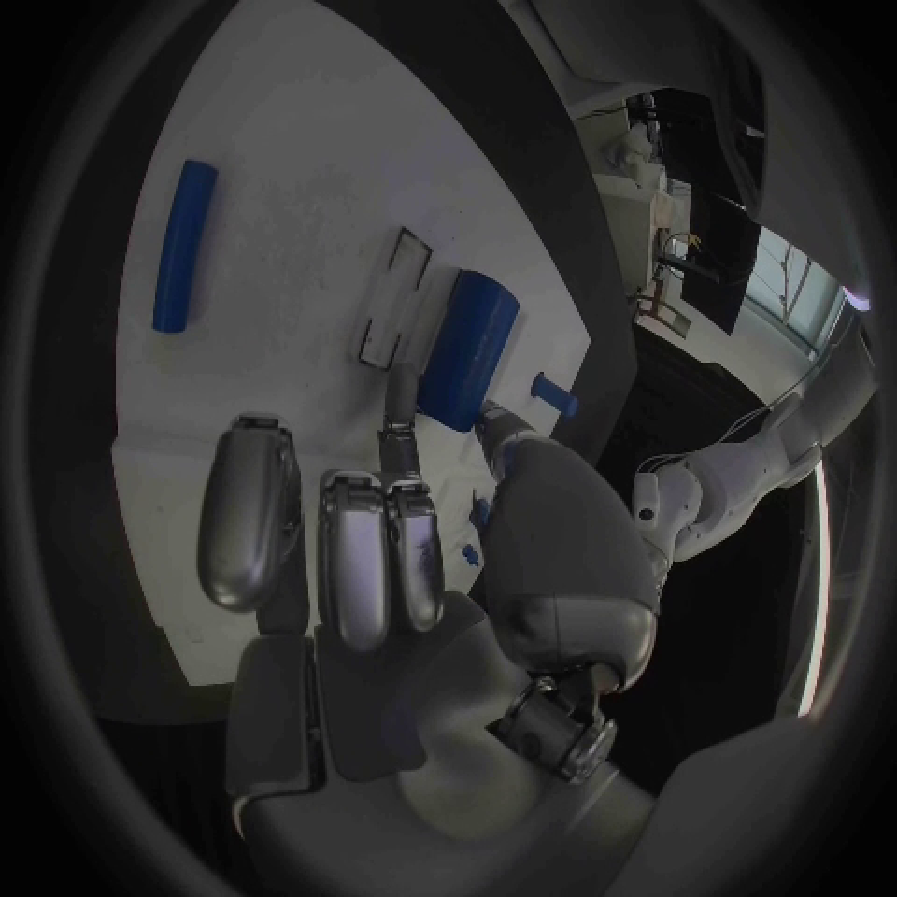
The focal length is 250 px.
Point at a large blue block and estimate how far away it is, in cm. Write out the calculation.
Location: (468, 348)
Endpoints: (435, 340), (498, 363)
Span in pixels = sqrt((498 - 435)**2 + (363 - 340)**2) = 67 px
Actual span ~ 3.4 cm
Depth = focal length * actual span / span in pixels = 250 * 3.4 / 67 = 12.7 cm
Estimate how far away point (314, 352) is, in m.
0.11
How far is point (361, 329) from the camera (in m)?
0.12
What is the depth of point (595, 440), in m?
0.50
